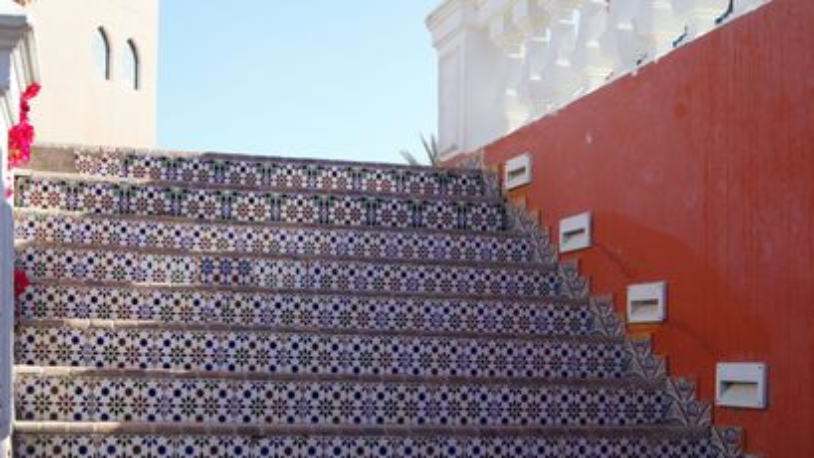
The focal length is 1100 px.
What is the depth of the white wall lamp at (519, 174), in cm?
615.2
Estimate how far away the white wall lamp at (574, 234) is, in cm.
557.8
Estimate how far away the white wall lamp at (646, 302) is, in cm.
501.2
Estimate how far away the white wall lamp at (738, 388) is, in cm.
440.6
